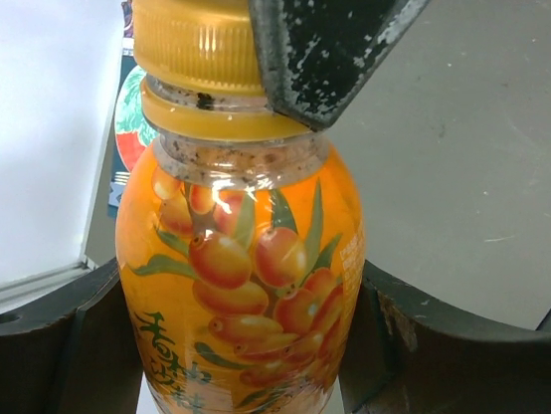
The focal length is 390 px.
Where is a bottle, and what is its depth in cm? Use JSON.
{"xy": [240, 247], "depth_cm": 7.1}
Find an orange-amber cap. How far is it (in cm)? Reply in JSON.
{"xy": [194, 43], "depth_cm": 5.8}
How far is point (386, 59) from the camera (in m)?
0.45
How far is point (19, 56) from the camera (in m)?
0.59
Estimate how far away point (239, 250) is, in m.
0.07
